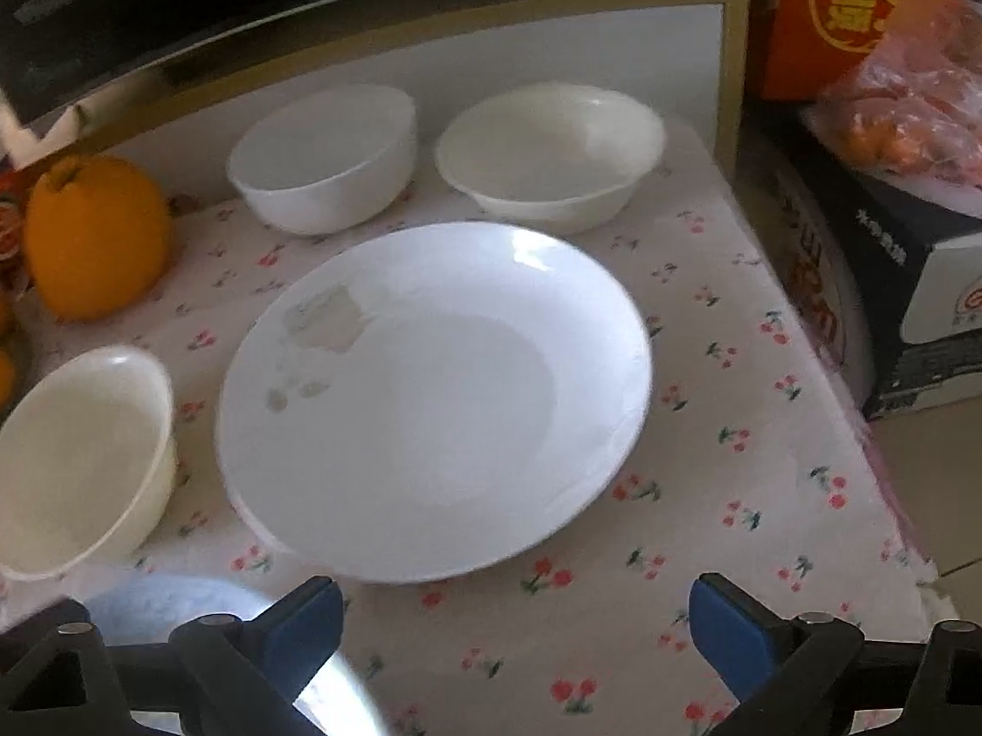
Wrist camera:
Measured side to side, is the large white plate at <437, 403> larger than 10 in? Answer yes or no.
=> no
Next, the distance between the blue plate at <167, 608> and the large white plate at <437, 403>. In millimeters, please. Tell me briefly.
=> From the blue plate at <167, 608> to the large white plate at <437, 403> it is 142 mm.
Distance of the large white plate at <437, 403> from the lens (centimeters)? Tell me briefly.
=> The estimated depth of the large white plate at <437, 403> from the camera is 28.3 cm.
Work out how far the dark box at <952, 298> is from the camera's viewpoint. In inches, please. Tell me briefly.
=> The range from the camera to the dark box at <952, 298> is 18.1 in.
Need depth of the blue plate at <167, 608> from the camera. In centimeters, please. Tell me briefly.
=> The range from the camera to the blue plate at <167, 608> is 21.0 cm.
